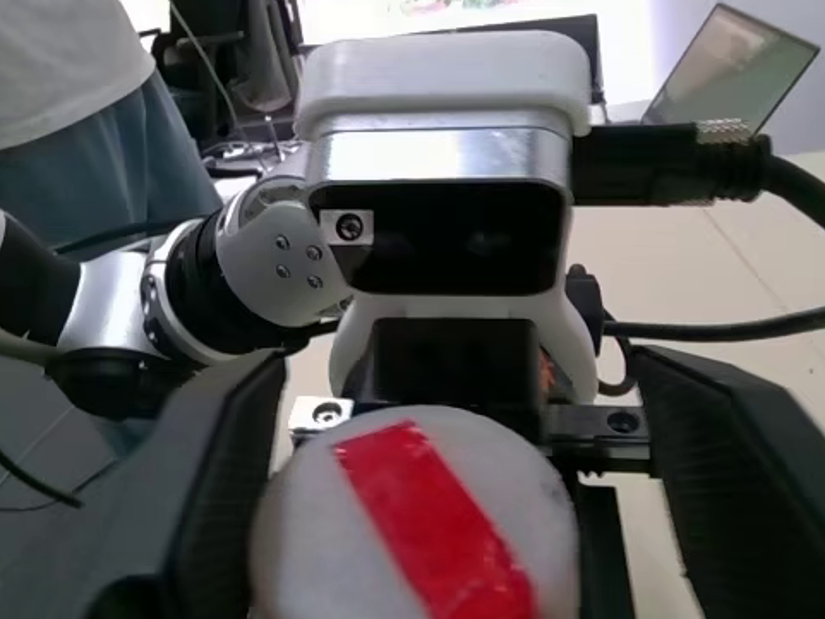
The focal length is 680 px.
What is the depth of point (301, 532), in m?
0.079
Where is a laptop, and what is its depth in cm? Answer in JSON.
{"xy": [741, 64], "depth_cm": 85.4}
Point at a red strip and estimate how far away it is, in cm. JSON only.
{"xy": [448, 549], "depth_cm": 7.4}
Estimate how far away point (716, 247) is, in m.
0.546
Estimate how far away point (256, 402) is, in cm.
8.7
